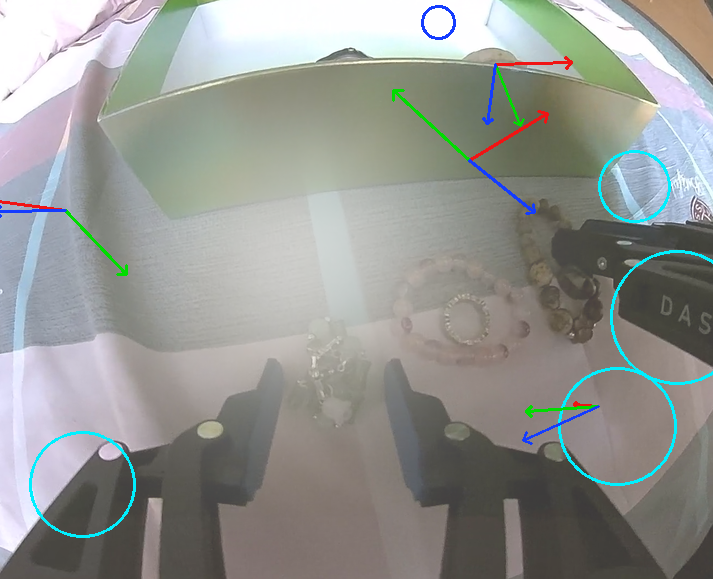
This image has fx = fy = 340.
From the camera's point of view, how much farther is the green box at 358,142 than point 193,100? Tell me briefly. 4 centimeters behind.
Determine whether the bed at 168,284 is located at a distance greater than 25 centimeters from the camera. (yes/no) no
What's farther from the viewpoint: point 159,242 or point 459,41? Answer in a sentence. Point 459,41, it's more distant.
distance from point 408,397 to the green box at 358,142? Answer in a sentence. They're about 10 centimeters apart.
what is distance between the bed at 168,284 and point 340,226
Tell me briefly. 8 centimeters or so.
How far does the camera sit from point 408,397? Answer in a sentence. The camera is 10 centimeters from point 408,397.
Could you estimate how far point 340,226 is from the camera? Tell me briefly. Estimated at 15 centimeters.
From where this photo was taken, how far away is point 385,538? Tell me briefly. Depth: 10 centimeters.
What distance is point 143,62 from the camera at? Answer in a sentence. The camera is 11 centimeters from point 143,62.
